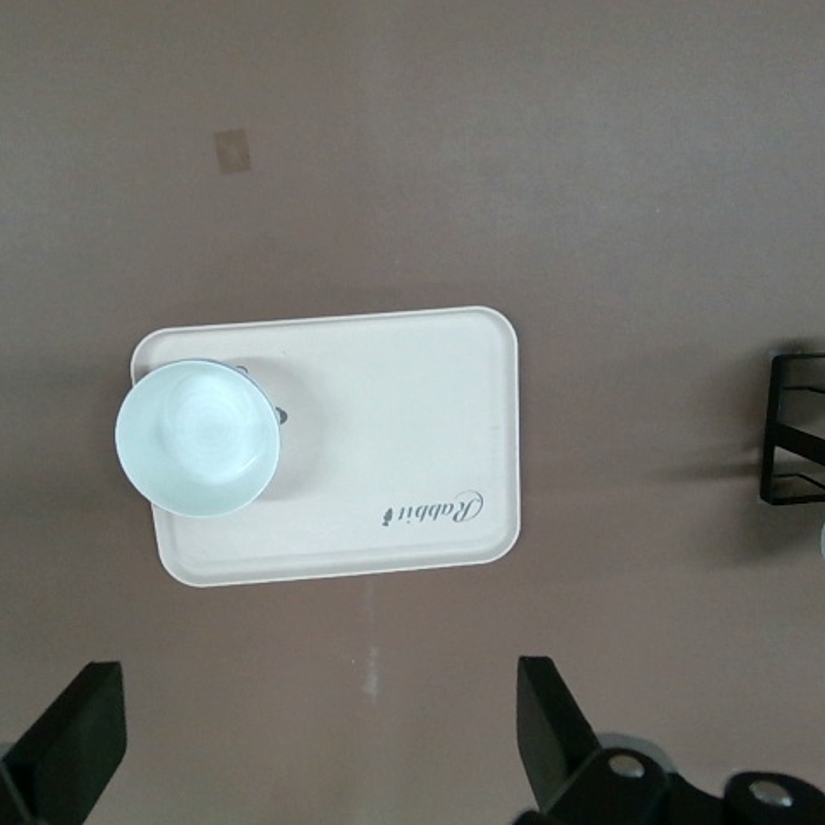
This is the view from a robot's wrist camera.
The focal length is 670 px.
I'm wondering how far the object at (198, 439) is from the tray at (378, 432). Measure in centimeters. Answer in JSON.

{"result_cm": 14.5}

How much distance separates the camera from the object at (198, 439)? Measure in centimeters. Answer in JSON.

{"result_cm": 52.6}

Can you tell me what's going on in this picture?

A robot gripper's dark jaws reach in over a brownish surface where a pale blue bowl rests on a white tray, with a black frame-like object at the right edge.

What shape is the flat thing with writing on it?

It is a rectangle with rounded corners.

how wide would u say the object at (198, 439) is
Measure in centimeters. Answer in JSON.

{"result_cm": 11.8}

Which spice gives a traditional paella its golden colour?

Saffron

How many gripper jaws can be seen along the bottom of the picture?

Two gripper jaws are visible.

